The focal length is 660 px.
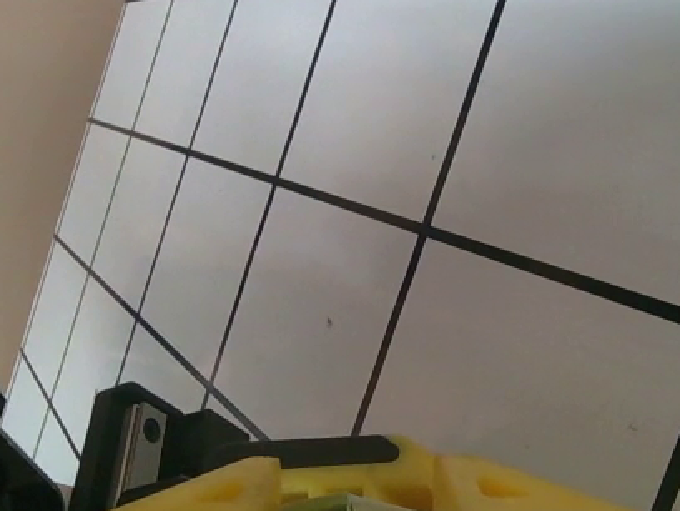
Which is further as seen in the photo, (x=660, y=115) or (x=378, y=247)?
(x=378, y=247)

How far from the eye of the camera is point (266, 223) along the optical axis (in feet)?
0.976

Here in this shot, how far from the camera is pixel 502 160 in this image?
0.662 feet

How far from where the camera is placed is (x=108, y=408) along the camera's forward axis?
16.0 centimetres

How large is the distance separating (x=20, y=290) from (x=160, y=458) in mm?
486

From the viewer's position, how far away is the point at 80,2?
0.563 meters

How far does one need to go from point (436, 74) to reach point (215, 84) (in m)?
0.174

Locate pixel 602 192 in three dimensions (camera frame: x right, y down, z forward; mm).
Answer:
(70, -17, 174)

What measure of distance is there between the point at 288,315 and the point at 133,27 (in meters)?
0.331

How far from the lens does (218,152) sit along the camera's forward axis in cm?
34.8

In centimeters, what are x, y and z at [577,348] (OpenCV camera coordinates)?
(6.2, 2.4, 17.1)

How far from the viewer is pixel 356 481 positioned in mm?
127

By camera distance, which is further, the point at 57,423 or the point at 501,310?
the point at 57,423

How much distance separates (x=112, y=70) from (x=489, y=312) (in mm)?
423

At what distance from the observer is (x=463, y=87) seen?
0.725 ft

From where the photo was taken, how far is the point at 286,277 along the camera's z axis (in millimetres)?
278

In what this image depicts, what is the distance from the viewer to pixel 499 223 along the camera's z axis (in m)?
0.198

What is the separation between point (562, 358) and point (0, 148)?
0.531 m

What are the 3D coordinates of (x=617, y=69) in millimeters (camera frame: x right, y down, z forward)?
(76, -51, 178)

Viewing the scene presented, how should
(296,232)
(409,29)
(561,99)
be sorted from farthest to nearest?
(296,232), (409,29), (561,99)

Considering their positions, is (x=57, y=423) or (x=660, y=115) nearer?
(x=660, y=115)

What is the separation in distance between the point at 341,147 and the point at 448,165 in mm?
60

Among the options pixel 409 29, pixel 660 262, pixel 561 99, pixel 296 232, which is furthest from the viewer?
pixel 296 232
